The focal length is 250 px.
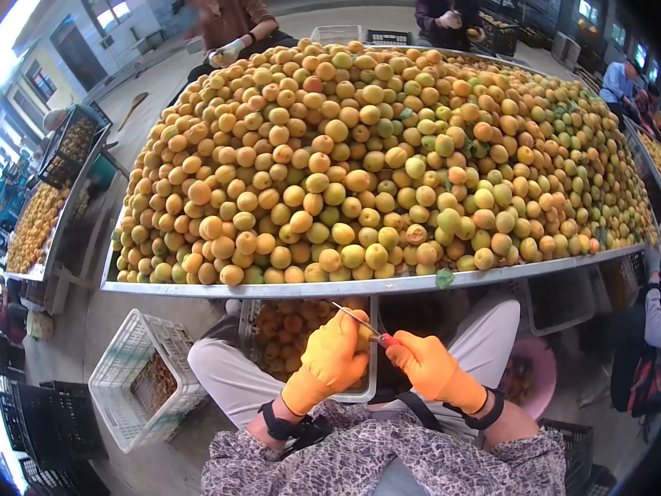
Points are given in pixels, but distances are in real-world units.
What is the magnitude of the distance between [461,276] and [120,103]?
3.460 m

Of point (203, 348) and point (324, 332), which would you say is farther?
point (203, 348)

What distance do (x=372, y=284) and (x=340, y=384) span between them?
199mm

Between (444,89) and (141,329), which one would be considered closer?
(444,89)

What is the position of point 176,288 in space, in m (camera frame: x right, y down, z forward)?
(-0.338, 0.090, 0.478)

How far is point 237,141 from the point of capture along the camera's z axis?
1.740 ft

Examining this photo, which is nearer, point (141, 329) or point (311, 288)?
point (311, 288)

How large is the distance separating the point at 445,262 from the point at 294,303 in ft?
1.412

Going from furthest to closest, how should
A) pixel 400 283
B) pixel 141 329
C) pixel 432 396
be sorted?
pixel 141 329
pixel 400 283
pixel 432 396

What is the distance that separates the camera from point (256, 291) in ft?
1.518

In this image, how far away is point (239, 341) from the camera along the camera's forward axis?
595 mm

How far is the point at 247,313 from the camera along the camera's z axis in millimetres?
633

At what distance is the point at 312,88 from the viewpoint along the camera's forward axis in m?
0.488

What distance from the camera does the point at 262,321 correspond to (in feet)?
2.169

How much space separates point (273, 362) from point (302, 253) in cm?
31.5

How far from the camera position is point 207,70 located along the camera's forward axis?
903 millimetres

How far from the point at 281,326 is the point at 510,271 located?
0.590 metres

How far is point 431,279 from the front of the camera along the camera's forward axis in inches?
17.24

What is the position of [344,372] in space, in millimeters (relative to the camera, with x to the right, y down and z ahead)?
(19, 154, 287)

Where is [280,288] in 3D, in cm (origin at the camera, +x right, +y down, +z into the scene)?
(-9.2, 7.4, 46.0)

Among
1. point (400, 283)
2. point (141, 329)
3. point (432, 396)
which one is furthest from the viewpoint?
point (141, 329)

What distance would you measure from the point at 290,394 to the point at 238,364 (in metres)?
0.212

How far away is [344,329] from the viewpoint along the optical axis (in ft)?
0.985
